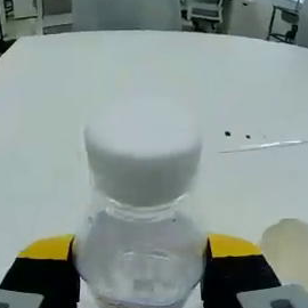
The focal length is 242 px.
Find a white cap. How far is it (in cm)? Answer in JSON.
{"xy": [143, 162], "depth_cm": 5.4}
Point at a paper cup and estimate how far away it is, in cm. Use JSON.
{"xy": [296, 253], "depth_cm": 12.2}
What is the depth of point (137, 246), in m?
0.069
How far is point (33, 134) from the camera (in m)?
0.329
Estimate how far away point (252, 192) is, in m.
0.261
